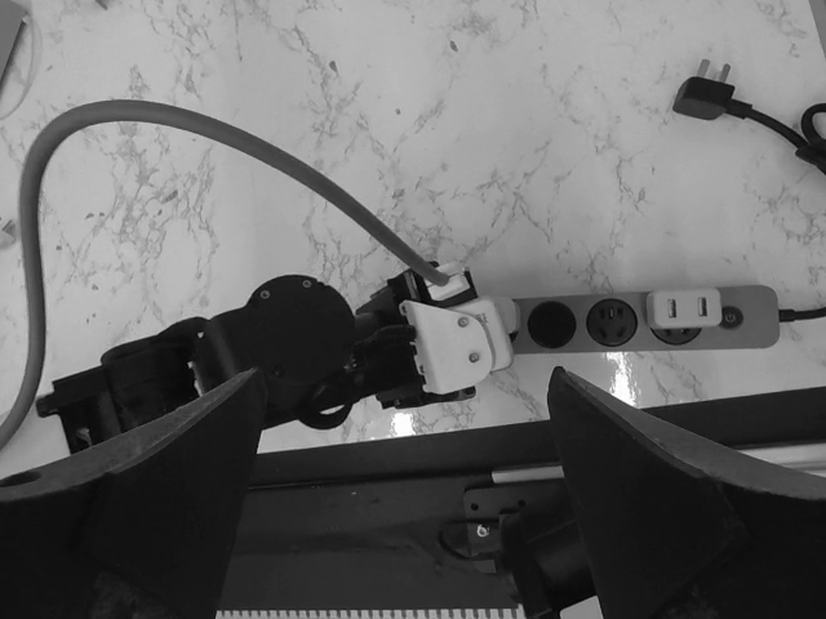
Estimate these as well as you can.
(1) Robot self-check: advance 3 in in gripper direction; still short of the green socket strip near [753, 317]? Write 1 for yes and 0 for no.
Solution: 1
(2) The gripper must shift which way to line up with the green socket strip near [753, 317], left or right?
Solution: right
